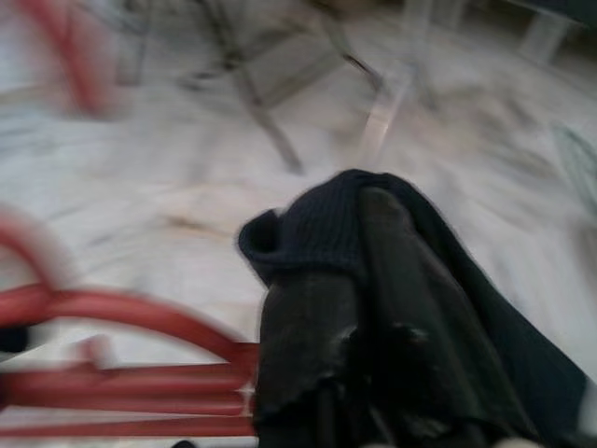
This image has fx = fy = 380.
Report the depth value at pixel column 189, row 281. 894 millimetres
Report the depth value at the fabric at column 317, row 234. 67 millimetres
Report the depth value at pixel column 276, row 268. 65 millimetres
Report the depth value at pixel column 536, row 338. 94 millimetres
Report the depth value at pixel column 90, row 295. 150 millimetres
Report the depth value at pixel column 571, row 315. 868 millimetres
